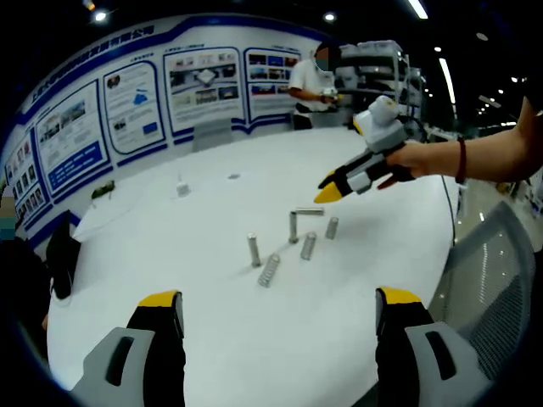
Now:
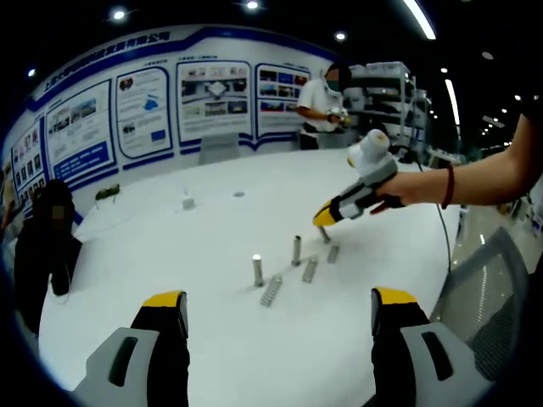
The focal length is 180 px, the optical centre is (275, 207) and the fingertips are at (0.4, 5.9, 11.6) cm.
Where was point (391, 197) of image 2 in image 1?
[402, 168]
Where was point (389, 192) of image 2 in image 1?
[399, 162]
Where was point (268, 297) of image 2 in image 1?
[266, 277]
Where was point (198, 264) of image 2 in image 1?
[194, 250]
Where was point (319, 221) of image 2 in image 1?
[323, 196]
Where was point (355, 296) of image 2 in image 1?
[356, 275]
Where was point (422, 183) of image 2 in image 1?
[433, 154]
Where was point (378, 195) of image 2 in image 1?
[389, 164]
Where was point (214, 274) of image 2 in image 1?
[210, 258]
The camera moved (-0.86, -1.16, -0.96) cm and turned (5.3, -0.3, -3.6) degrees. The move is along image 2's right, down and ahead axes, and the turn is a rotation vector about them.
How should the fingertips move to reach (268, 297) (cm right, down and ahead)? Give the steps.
Match in image 1: (266, 277)
Lens distortion: small
Corrected for the turn = (266, 277) rotated by (-5.3, 0.3, 3.6) degrees = (261, 296)
Shift in x = 261 - 268 = -7 px, too small to triangulate
Estimated depth ≈ 24.4 cm
Right of the camera ≈ -1.1 cm
Down from the camera ≈ 13.4 cm
Offset = (right, down, depth) - fingertips = (-1.1, 13.4, 24.4) - (0.4, 5.9, 11.6) = (-1.5, 7.5, 12.8) cm
Is that point where the fingertips would close? no
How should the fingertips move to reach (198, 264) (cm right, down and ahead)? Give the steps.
Match in image 1: (194, 250)
Lens distortion: small
Corrected for the turn = (194, 250) rotated by (-5.3, 0.3, 3.6) degrees = (190, 263)
Shift in x = 190 - 198 = -8 px, too small to triangulate
Estimated depth ≈ 30.4 cm
Right of the camera ≈ -14.6 cm
Down from the camera ≈ 10.7 cm
Offset = (right, down, depth) - fingertips = (-14.6, 10.7, 30.4) - (0.4, 5.9, 11.6) = (-15.0, 4.8, 18.8) cm
Is that point where the fingertips would close? no
